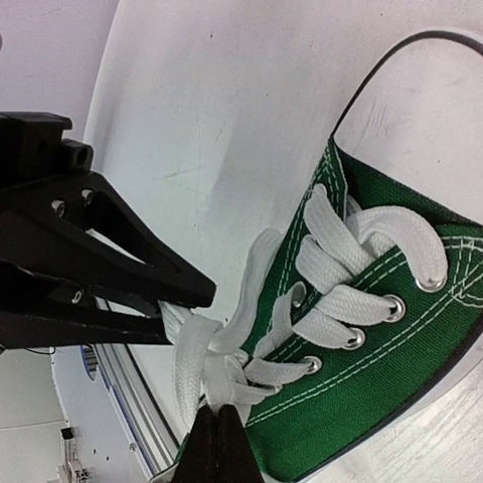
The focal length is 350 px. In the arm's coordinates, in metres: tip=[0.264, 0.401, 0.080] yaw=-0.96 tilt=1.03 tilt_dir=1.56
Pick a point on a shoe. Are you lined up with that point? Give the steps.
Shoe: pixel (399, 274)
Going straight down, the gripper lands at: (307, 386)
Offset right in the picture ≈ 0.034 m
Offset up in the picture ≈ 0.041 m
Picture right, in the arm's axes = (cos(yaw), sin(yaw)) = (cos(-0.96), sin(-0.96)) = (0.574, -0.819)
Picture up, in the arm's axes = (-sin(yaw), cos(yaw)) = (0.819, 0.574)
Move = offset right × picture right + offset up × picture up = 0.034 × (0.574, -0.819) + 0.041 × (0.819, 0.574) = (0.053, -0.004) m
Target = tip + move = (0.264, 0.401) + (0.053, -0.004) = (0.317, 0.397) m
Length of the move = √(0.053² + (-0.004)²) = 0.053 m
Lined up (within 0.02 m)? 0.053 ≥ 0.02, so no
